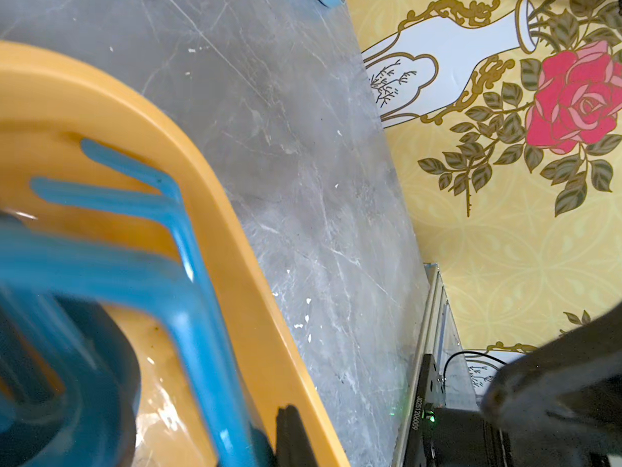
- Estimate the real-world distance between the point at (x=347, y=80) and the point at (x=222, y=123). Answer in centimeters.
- 27.3 cm.
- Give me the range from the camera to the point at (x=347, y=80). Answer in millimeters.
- 440 mm.
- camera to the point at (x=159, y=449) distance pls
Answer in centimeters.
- 13.4 cm.
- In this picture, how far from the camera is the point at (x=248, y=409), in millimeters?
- 66 mm.
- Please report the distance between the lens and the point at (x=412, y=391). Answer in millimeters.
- 417 mm.
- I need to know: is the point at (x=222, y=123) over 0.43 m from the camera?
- No.
